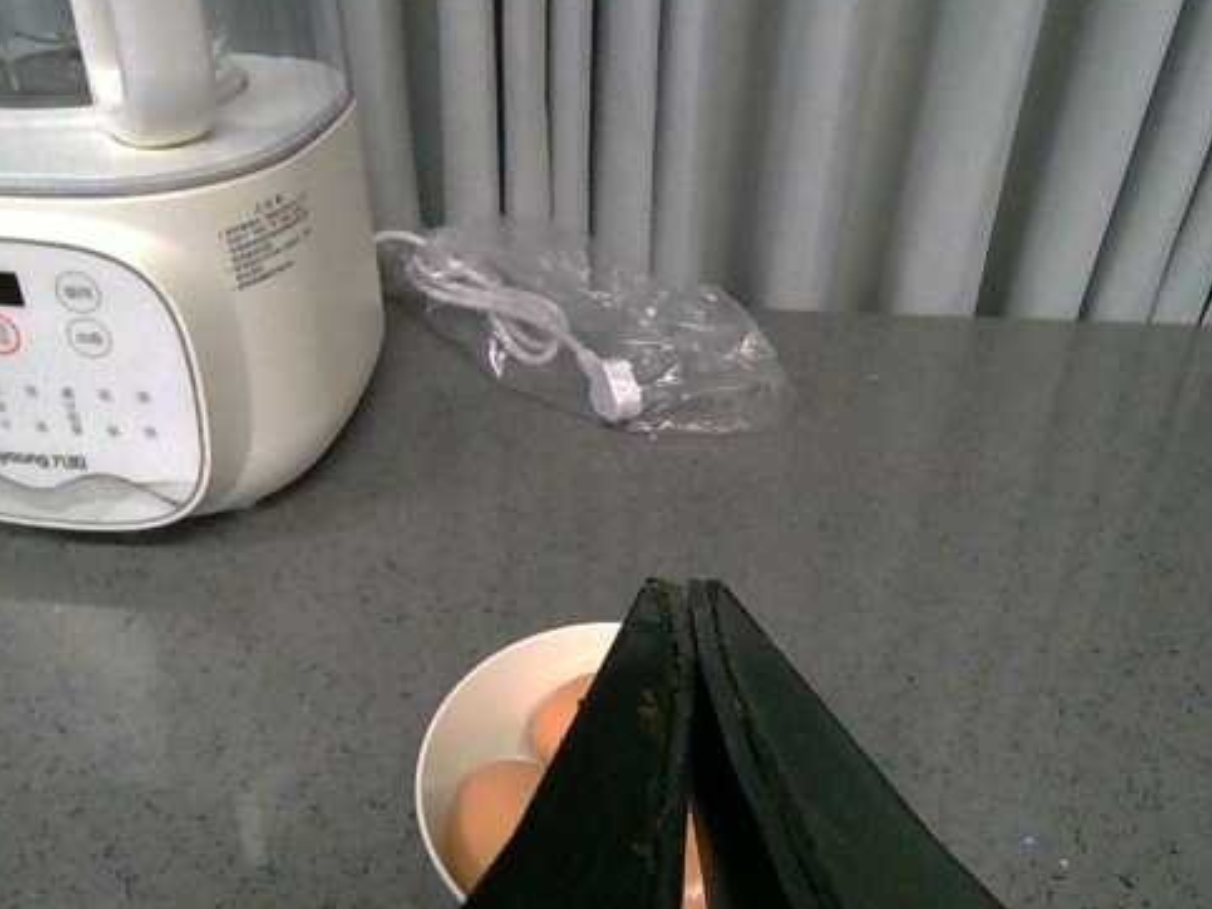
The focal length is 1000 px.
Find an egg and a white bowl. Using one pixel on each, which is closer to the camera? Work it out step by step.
Egg: at (490, 804), depth ~ 28.7 cm
White bowl: at (480, 729), depth ~ 31.9 cm
Depths: 28.7 < 31.9
Closer to the camera: egg
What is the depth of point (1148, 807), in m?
0.340
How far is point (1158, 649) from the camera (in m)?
0.404
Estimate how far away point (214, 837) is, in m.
0.324
